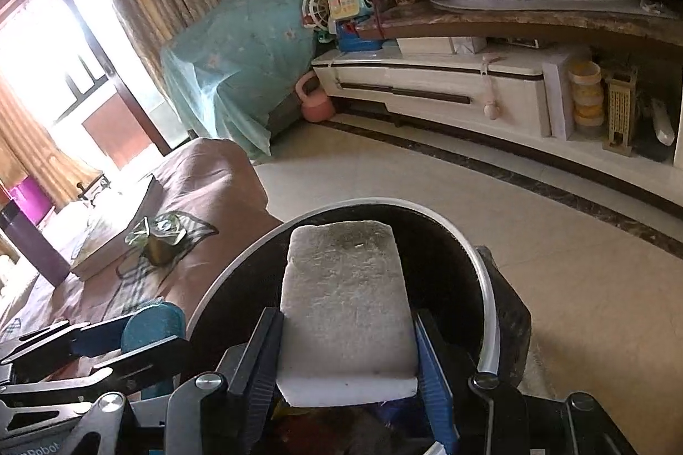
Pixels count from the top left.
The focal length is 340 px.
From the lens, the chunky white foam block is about 0.117 metres away.
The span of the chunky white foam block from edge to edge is 0.044 metres.
